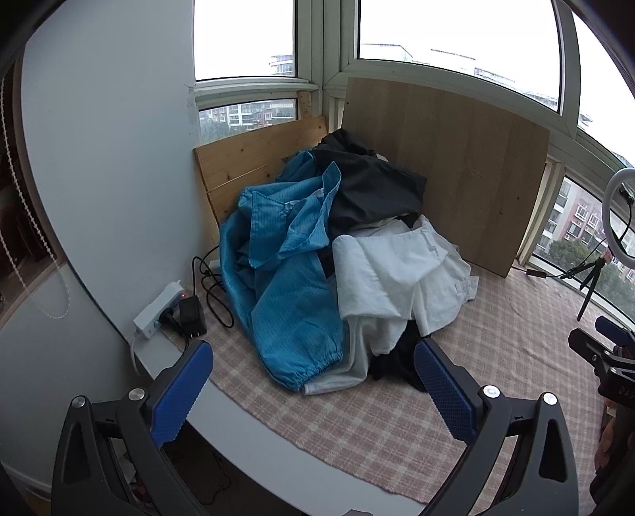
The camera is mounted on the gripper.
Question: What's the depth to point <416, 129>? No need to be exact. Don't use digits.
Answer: forty-nine centimetres

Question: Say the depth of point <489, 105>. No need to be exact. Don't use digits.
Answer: thirty-six centimetres

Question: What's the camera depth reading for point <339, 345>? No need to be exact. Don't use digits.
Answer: thirty-four centimetres

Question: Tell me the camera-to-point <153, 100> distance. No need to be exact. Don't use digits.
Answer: twenty-six centimetres

